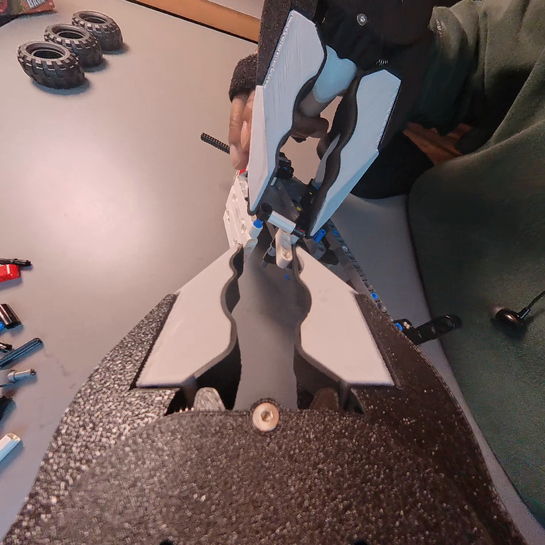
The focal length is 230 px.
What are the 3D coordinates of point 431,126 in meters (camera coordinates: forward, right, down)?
(0.307, 0.213, -0.196)

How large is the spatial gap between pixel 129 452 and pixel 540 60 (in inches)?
14.41

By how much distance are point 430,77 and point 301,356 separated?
1.117ft

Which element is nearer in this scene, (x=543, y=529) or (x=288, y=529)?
(x=288, y=529)

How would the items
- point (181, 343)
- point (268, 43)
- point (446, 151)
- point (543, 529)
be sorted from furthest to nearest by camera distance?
point (446, 151) > point (543, 529) > point (268, 43) > point (181, 343)

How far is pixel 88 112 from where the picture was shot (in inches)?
10.14

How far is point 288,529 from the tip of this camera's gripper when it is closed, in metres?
0.128

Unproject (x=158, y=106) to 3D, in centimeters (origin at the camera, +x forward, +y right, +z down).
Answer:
(29.2, -14.5, -21.2)

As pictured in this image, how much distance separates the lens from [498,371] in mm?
176

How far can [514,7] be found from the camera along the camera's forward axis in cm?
22.2

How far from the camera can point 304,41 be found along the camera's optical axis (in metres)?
0.120

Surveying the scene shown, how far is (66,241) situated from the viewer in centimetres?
18.3

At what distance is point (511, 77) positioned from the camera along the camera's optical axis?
23.6 centimetres

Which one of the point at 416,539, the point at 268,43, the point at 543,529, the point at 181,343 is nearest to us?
the point at 416,539

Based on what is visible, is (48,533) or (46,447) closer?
(48,533)

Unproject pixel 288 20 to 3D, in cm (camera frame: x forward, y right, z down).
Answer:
(11.7, 0.8, -12.9)

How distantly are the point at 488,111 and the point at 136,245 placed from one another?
413 mm

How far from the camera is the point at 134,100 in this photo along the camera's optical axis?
28.6cm

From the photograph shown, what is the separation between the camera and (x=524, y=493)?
16.4cm

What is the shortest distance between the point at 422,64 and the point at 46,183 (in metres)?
0.299

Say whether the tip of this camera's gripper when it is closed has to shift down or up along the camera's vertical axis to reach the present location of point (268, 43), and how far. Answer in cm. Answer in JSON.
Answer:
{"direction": "up", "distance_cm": 10.2}

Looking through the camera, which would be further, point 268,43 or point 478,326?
point 478,326

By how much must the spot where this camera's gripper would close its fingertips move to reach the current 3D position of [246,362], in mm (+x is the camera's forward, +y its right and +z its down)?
(18, -19, 82)

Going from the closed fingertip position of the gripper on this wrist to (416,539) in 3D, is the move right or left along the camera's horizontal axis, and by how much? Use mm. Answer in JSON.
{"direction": "right", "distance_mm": 23}

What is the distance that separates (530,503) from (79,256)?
37.8cm

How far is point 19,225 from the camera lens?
18.0cm

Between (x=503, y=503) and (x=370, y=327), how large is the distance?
0.703 ft
